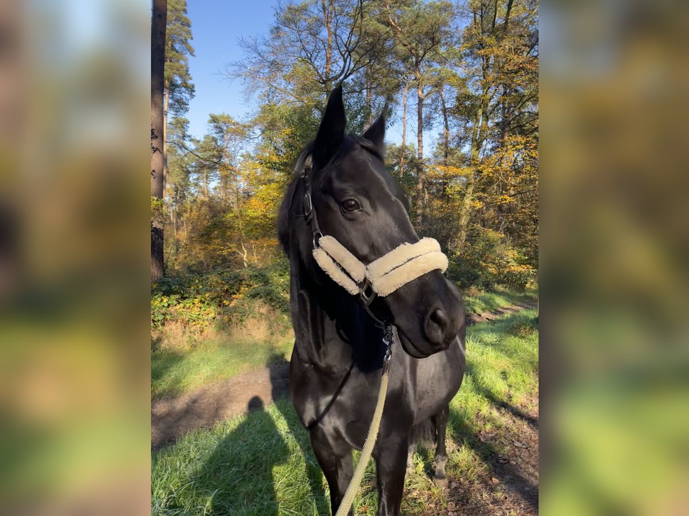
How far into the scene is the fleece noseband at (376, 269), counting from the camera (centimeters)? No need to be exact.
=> Looks like 98 cm.
